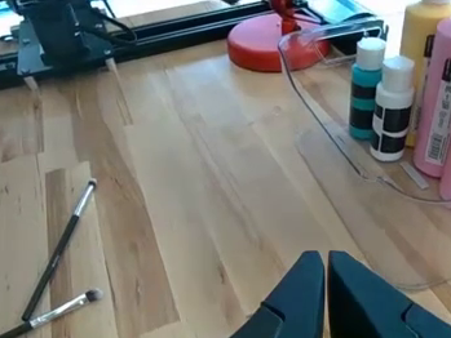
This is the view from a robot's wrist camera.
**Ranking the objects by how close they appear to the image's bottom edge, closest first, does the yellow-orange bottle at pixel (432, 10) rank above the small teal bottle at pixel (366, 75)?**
no

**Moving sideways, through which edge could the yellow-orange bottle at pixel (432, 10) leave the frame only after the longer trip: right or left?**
left

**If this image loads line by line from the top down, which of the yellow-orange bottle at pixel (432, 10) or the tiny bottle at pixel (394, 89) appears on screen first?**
the yellow-orange bottle

